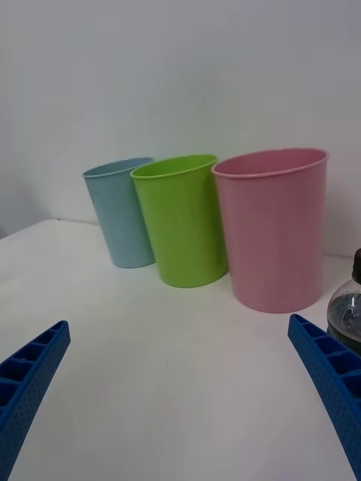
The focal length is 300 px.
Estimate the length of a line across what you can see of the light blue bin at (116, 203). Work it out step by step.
Real span ≈ 25.5 cm
Opposite edges: (117, 160), (119, 266)
Apparent span = √((119 − 117)² + (266 − 160)²) = 106 px
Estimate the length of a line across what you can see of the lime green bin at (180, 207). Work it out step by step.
Real span ≈ 26.0 cm
Opposite edges: (172, 159), (187, 286)
Apparent span = √((187 − 172)² + (286 − 159)²) = 128 px
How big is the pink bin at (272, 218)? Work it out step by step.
Real span ≈ 26.1 cm
Opposite edges: (268, 151), (288, 311)
Apparent span = √((288 − 268)² + (311 − 151)²) = 161 px
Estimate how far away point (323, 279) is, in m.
0.52
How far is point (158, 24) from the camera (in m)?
0.57
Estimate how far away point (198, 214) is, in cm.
50.5
